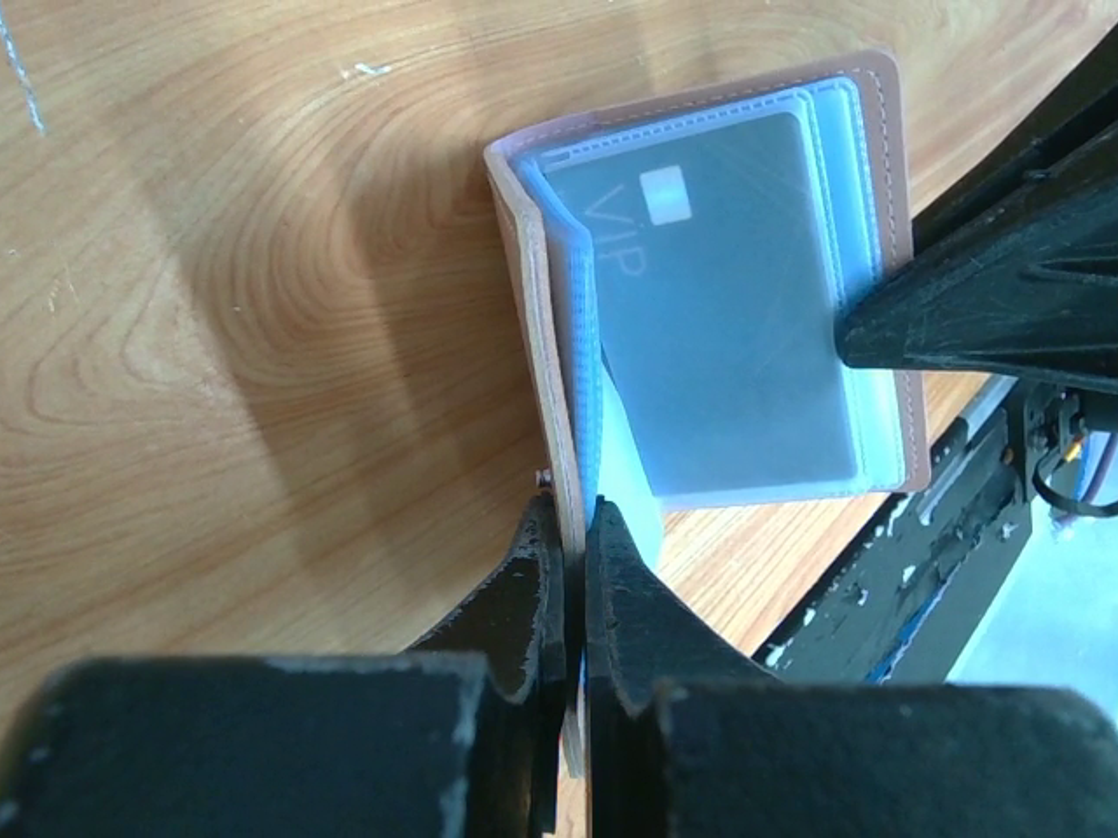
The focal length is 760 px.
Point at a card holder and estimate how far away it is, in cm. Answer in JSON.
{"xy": [703, 205], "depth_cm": 14.0}
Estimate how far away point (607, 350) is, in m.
0.154
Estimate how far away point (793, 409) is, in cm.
15.9
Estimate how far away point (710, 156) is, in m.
0.136
